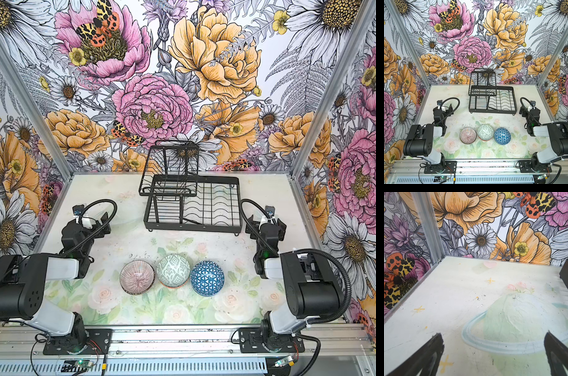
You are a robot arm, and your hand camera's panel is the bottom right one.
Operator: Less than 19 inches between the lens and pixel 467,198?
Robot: yes
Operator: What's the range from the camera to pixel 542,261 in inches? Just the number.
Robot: 15.9
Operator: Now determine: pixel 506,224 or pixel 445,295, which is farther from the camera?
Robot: pixel 506,224
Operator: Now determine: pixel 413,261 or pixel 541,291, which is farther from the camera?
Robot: pixel 413,261
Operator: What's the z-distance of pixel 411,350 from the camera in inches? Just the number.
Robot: 8.2
